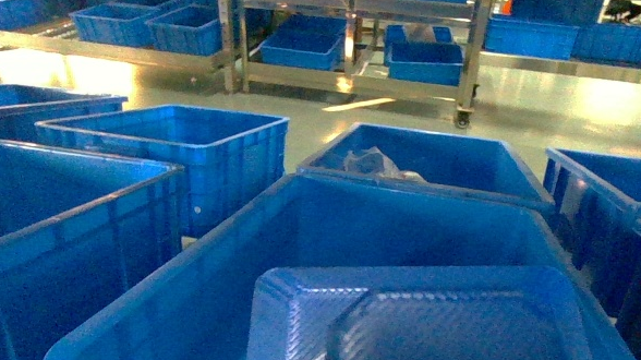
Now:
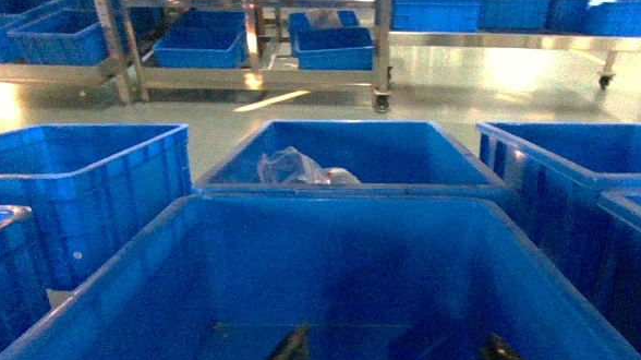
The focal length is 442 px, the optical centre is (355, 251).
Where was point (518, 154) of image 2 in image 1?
[579, 181]
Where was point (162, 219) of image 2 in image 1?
[277, 187]
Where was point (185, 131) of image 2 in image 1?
[287, 123]
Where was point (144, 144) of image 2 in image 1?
[255, 130]
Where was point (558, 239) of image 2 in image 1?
[598, 257]
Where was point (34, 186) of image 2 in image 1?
[178, 151]
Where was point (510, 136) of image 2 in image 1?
[573, 163]
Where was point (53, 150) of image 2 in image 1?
[179, 125]
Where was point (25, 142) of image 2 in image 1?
[161, 117]
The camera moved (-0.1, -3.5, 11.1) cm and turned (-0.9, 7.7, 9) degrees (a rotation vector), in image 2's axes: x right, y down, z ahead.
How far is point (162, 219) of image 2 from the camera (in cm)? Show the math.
Match in image 1: (277, 187)
Lens distortion: small
With the camera's turn undone = (277, 187) rotated by (0.9, -7.7, -9) degrees = (204, 196)
Disparity in x = 204 - 162 = 42 px
Pixels from centre = 204 - 355 = -151 px
Depth = (focal length * move right - pixels from centre * move ahead) / disparity = (442 * (-0.1) - (-151) * 11.1) / 42 = (-44.2 - (-1676.1)) / 42 = 1631.9 / 42 = 38.9 cm
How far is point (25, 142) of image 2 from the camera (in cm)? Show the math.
Match in image 1: (161, 117)
Lens distortion: small
With the camera's turn undone = (161, 117) rotated by (0.9, -7.7, -9) degrees = (63, 138)
Disparity in x = 63 - 25 = 38 px
Pixels from centre = 63 - 355 = -292 px
Depth = (focal length * move right - pixels from centre * move ahead) / disparity = (442 * (-0.1) - (-292) * 11.1) / 38 = (-44.2 - (-3241.2)) / 38 = 3197 / 38 = 84.1 cm
